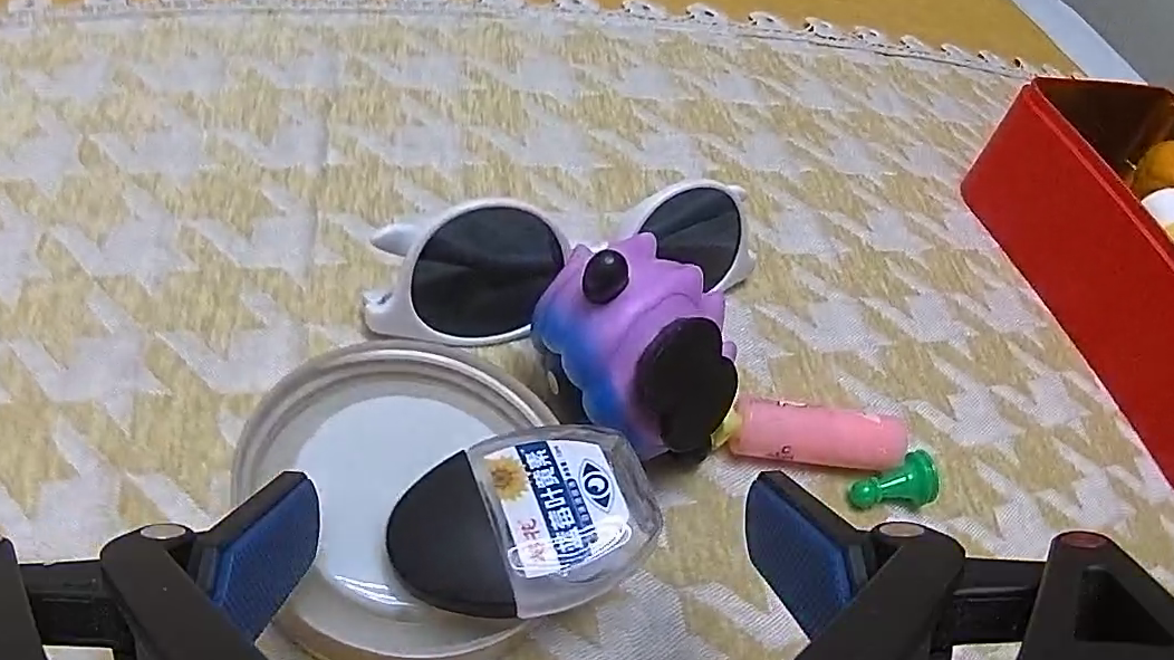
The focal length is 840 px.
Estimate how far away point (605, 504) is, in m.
0.16
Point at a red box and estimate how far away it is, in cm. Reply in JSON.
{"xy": [1047, 189], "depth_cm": 30.0}
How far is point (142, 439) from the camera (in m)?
0.19
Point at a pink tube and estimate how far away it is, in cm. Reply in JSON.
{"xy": [775, 430], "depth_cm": 21.9}
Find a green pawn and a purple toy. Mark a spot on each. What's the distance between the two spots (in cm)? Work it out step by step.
Green pawn: at (917, 480), depth ≈ 22.1 cm
Purple toy: at (626, 330), depth ≈ 18.7 cm
Difference across the image ≈ 10.2 cm
Depth difference = 22.1 - 18.7 = 3.4 cm
Distance = sqrt(difference across the image^2 + depth difference^2) = sqrt(10.2^2 + 3.4^2) = 10.8 cm
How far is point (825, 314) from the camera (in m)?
0.27
